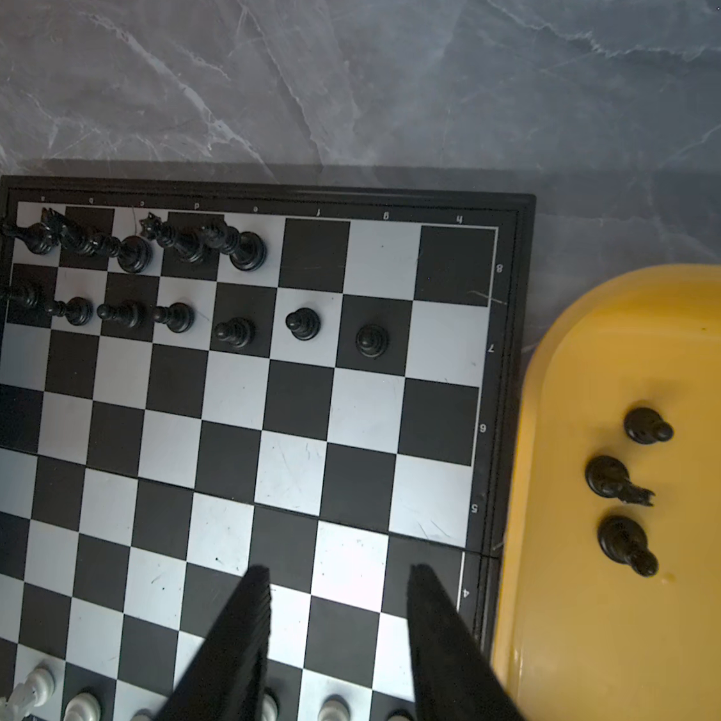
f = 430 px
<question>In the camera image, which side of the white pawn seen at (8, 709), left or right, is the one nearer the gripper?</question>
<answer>right</answer>
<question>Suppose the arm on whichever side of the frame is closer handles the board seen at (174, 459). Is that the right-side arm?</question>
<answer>no</answer>
